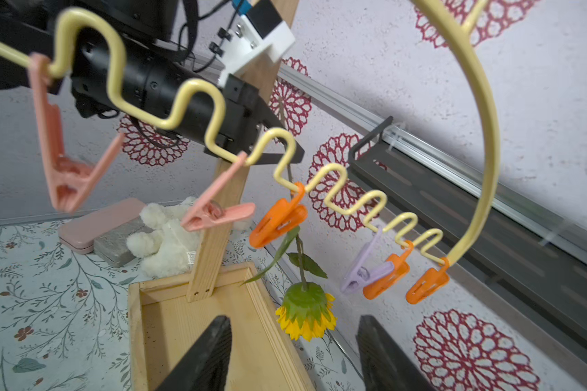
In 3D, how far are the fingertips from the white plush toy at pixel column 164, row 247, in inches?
Around 17.5 in to the white plush toy at pixel column 164, row 247.
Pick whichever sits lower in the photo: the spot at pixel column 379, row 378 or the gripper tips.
The spot at pixel column 379, row 378 is lower in the photo.
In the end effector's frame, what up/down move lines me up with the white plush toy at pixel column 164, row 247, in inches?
In the gripper's own frame, the vertical correction needed to align with the white plush toy at pixel column 164, row 247 is 7.6 in down.
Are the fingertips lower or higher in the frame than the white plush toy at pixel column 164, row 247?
In the frame, the fingertips appear lower than the white plush toy at pixel column 164, row 247.
